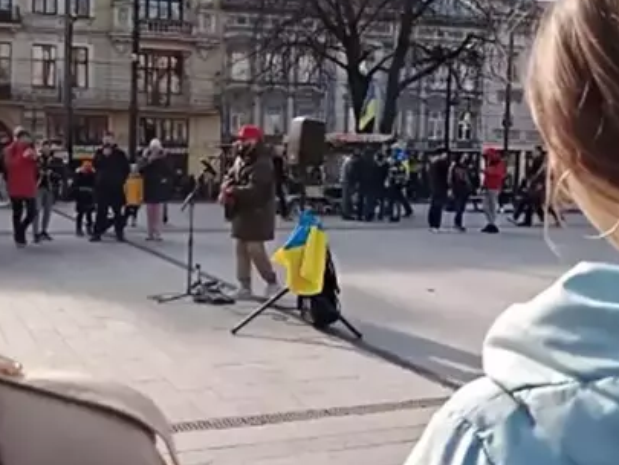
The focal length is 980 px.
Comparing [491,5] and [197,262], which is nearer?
[197,262]

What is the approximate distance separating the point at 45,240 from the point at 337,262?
15.2 ft

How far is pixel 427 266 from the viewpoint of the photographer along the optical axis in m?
12.8

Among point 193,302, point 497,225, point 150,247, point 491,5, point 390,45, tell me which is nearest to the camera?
point 193,302

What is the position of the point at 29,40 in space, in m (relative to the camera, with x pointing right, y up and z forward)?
(-13.07, 8.96, 45.79)

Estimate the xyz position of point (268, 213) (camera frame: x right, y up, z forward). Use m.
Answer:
(-0.38, 0.18, 9.17)

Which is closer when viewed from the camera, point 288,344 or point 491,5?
point 288,344

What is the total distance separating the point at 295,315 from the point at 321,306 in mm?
574

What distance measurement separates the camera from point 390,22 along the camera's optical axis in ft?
116

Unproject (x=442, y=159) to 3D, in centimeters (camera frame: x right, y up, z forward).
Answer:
(273, 149, 2017)

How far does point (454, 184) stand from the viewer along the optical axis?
19.7 m

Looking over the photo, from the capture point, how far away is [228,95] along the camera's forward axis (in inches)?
2078

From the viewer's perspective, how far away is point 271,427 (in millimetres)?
5212

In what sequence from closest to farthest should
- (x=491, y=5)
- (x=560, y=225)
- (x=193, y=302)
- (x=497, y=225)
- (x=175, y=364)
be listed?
(x=560, y=225)
(x=175, y=364)
(x=193, y=302)
(x=497, y=225)
(x=491, y=5)

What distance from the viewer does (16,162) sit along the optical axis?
44.1 feet

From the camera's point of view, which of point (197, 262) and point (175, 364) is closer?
point (175, 364)

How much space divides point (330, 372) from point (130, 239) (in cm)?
920

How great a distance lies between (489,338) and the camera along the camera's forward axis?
0.95 meters

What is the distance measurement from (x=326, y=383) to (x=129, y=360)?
1.44m

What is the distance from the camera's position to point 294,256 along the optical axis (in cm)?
789

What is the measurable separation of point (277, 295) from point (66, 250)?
6.06 meters

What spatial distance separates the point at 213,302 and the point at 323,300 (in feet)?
4.87

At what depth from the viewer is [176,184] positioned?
30.8m
